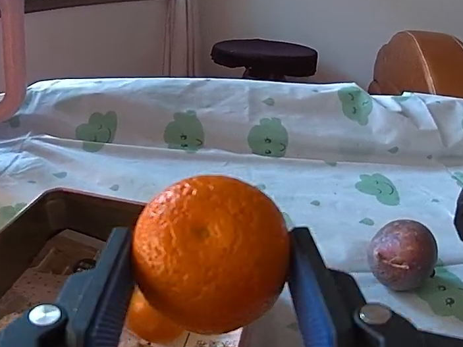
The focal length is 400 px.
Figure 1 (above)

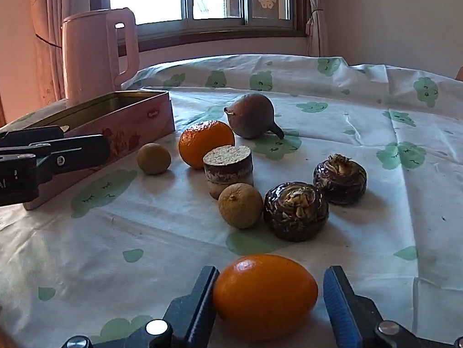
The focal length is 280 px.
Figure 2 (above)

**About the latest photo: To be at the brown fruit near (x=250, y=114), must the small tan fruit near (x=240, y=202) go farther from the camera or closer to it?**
Farther

